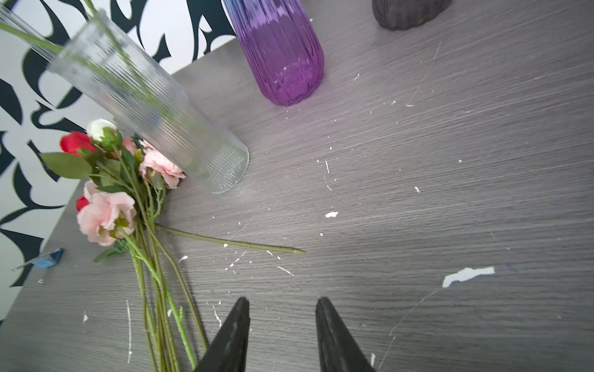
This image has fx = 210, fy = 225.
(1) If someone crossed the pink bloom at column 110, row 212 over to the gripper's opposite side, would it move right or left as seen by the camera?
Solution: Right
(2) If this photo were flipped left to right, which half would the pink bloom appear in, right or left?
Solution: Right
